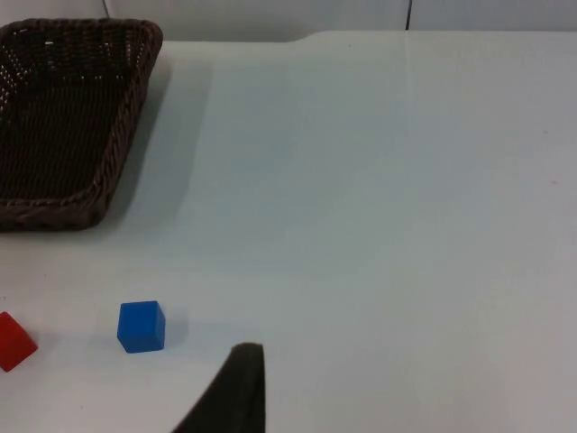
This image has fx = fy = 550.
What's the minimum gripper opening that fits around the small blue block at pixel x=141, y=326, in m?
About 0.04 meters across.
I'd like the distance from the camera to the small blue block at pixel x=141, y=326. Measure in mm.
Roughly 416 millimeters.
